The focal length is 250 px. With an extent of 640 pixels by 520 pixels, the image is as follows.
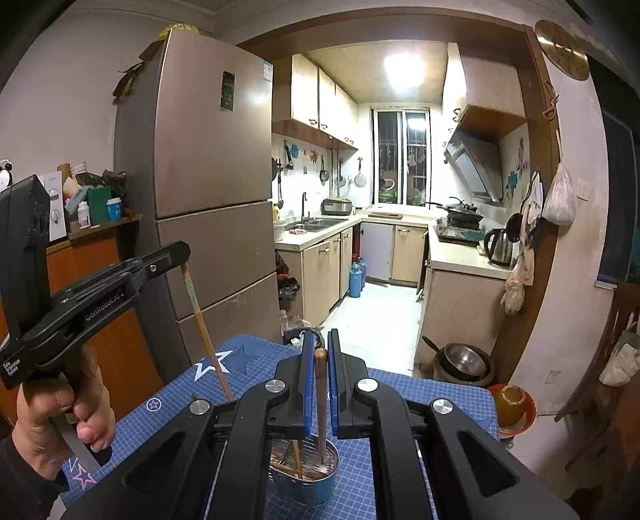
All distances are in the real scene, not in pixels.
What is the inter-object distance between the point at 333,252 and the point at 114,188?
1.673 meters

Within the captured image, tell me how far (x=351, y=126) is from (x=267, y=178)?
2.089 meters

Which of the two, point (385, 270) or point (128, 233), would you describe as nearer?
point (128, 233)

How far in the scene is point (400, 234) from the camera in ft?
8.587

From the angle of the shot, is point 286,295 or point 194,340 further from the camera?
point 286,295

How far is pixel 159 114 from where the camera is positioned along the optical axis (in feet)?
1.673

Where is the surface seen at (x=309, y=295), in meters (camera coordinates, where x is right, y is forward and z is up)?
(-0.069, 1.751, -0.162)

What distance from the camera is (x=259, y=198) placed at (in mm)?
994

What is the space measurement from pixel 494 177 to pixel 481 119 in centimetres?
51.9

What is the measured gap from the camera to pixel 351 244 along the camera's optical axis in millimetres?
2499

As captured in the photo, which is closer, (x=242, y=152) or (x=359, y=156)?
(x=242, y=152)

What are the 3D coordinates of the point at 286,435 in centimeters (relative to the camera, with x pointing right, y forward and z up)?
(-1.0, 6.3, -5.0)

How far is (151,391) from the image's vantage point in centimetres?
84.9

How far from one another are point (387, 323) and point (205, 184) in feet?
6.106

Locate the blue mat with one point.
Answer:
(404, 390)

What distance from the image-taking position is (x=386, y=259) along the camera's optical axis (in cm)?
279.1

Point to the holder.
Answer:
(306, 476)

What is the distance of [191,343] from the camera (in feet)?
2.595

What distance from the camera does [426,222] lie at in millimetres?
2555
